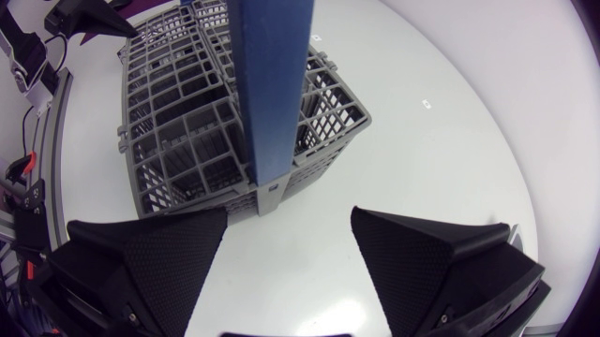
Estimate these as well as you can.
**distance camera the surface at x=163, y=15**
The surface at x=163, y=15 has a depth from the camera of 0.160m.

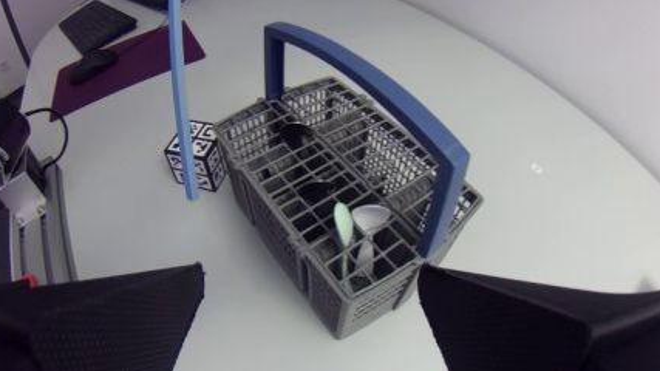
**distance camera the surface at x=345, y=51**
The surface at x=345, y=51 has a depth from the camera of 0.229m.

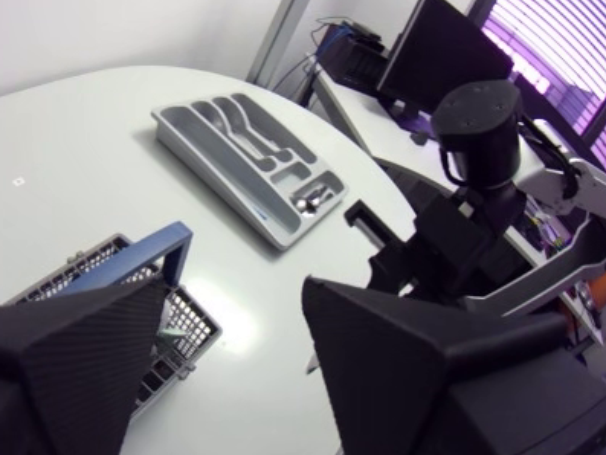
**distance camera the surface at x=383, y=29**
The surface at x=383, y=29 has a depth from the camera of 1.910m.

